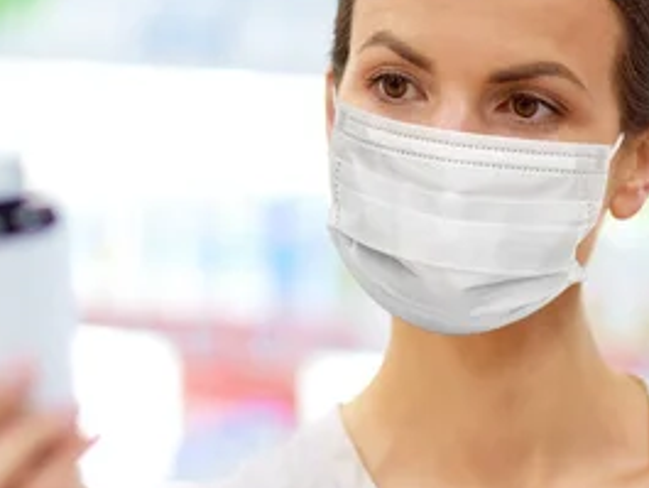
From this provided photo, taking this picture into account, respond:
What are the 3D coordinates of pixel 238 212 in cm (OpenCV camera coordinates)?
(-16, -6, 369)

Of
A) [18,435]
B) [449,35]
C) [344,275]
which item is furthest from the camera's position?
[344,275]

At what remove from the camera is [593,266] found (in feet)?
11.2

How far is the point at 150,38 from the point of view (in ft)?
12.1

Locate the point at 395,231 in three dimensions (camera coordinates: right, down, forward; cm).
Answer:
(6, -1, 173)

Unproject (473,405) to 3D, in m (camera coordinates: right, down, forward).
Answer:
(0.13, 0.14, 1.75)

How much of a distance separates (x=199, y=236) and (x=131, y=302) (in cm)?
19

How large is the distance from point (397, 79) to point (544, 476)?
0.38 metres

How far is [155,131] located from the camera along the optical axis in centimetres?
396

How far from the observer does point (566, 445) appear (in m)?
1.78

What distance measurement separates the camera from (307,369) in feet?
12.7

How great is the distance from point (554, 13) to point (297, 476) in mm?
454

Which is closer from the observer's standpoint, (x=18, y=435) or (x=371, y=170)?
(x=18, y=435)

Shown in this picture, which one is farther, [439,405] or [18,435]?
[439,405]

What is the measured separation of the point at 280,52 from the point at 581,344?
1869mm

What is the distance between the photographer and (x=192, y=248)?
374cm

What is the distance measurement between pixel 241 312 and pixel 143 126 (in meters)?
0.48

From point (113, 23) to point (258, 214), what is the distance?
46cm

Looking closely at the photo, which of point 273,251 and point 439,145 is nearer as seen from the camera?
point 439,145

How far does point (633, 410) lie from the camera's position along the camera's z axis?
5.99 feet

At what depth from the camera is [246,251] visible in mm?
3694

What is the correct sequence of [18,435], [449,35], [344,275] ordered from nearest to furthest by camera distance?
[18,435], [449,35], [344,275]

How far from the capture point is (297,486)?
1.73 m
